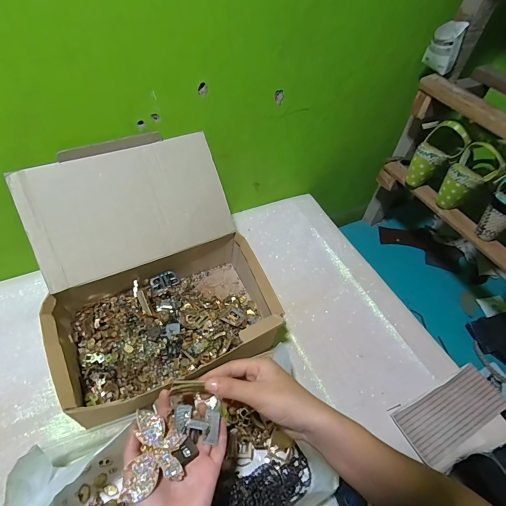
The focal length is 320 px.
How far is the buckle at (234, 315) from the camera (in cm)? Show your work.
Edge pixels: (225, 309), (241, 324)
Actual size across the view ≈ 4.0 cm
Size in pixels = √((241 - 225)² + (324 - 309)²) = 22 px
Depth = focal length · actual size / size in pixels = 320 · 4.0 / 22 = 58.2 cm
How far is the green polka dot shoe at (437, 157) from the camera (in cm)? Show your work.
Edge pixels: (405, 185), (463, 126)
Actual size across the view ≈ 17.5 cm
Size in pixels = √((463 - 405)² + (185 - 126)²) = 83 px
Depth = focal length · actual size / size in pixels = 320 · 17.5 / 83 = 67.5 cm
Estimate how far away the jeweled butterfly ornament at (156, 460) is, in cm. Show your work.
Edge pixels: (154, 411), (133, 504)
Actual size across the view ≈ 10.0 cm
Size in pixels = √((154 - 133)² + (504 - 411)²) = 95 px
Depth = focal length · actual size / size in pixels = 320 · 10.0 / 95 = 33.7 cm
